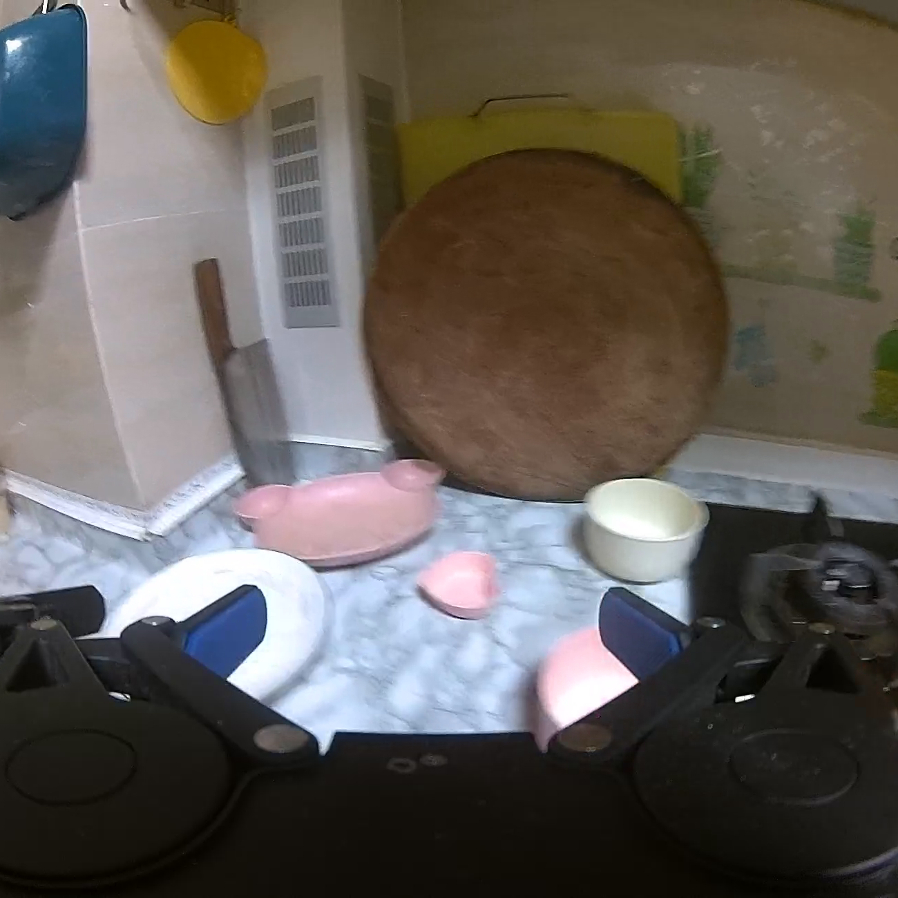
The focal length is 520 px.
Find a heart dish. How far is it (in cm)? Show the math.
Location: (460, 584)
Edge pixels: (417, 585), (497, 585)
Size in the image = 497 − 417 = 80 px
Physical size ≈ 6.9 cm
Depth = focal length × physical size ÷ size in the image = 520 × 6.9 ÷ 80 = 44.9 cm
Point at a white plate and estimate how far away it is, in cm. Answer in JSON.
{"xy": [297, 610], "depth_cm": 41.9}
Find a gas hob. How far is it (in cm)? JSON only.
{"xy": [840, 580], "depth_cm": 32.9}
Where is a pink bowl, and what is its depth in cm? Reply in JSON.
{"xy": [577, 684], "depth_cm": 31.3}
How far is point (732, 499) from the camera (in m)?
0.543
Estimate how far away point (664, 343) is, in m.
0.451
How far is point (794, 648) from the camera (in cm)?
7.2
